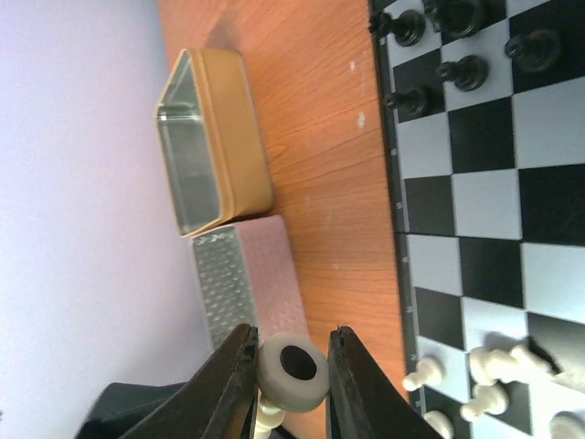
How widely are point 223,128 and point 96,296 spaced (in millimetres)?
403

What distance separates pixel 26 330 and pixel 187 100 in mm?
420

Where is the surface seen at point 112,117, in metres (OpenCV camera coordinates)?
(-0.307, -0.172, 0.608)

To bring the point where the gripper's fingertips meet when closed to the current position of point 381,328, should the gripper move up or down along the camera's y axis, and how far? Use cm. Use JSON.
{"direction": "down", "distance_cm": 5.1}

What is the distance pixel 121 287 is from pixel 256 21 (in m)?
0.47

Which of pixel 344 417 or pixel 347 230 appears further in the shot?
pixel 347 230

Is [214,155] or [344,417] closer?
[344,417]

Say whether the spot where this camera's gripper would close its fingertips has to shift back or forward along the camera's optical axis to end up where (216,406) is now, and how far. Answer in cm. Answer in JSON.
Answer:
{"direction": "back", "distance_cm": 4.1}

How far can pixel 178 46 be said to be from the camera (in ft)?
1.79

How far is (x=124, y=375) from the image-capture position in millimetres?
597

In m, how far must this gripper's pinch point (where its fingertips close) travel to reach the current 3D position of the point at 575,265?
0.12

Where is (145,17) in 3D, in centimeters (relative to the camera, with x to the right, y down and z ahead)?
(-26.6, -36.3, 64.3)

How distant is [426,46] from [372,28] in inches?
1.20

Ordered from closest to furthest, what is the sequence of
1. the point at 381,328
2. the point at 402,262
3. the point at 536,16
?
1. the point at 536,16
2. the point at 402,262
3. the point at 381,328

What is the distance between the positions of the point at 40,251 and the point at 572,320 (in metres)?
0.64

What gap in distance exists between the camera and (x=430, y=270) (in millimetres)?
203

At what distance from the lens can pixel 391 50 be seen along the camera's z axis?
200 millimetres

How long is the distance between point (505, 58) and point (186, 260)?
600mm

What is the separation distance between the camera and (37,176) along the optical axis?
0.55m

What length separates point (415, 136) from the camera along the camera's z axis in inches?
7.73

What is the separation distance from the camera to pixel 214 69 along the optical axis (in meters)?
0.36

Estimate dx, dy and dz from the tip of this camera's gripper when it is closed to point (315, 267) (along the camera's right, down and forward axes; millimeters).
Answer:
(20, 13, 233)

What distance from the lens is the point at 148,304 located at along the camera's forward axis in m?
0.62

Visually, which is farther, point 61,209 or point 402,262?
point 61,209

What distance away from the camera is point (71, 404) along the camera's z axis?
55.6 centimetres

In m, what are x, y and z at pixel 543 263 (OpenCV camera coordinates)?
(0.108, 0.020, 0.152)

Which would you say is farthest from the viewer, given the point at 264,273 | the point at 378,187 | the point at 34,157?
the point at 34,157
